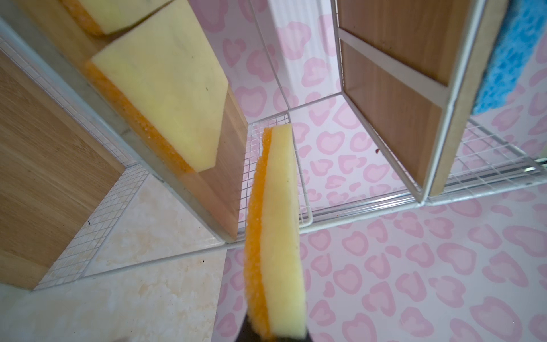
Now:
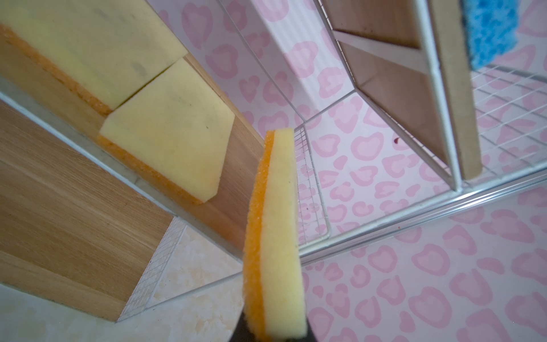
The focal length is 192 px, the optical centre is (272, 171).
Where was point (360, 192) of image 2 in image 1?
[314, 181]
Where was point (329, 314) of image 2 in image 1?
hidden
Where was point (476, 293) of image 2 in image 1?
[380, 270]
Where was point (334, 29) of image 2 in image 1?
[341, 27]
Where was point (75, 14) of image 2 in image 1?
out of view
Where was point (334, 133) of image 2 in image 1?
[306, 123]
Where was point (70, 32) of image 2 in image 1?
out of view
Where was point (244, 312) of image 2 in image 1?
on the gripper
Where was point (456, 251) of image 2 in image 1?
[374, 239]
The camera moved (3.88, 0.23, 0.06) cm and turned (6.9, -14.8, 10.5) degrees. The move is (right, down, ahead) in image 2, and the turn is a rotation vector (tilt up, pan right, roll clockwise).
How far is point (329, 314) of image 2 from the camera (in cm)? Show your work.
In image 1: hidden, so can't triangulate
Depth ≈ 51.4 cm
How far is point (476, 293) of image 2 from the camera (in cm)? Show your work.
In image 1: (380, 270)
Lens distortion: small, but non-square pixels can throw off triangulation
Depth ≈ 37.9 cm
